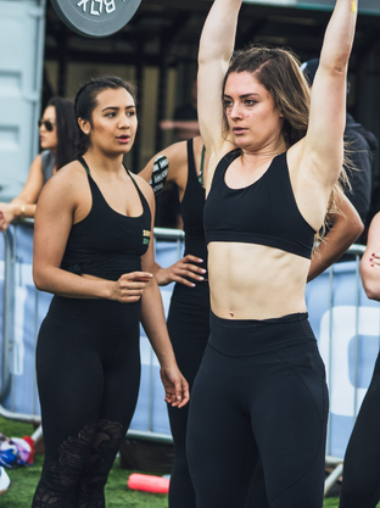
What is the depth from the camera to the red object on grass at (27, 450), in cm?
1050.8
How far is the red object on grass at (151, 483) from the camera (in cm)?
977.0
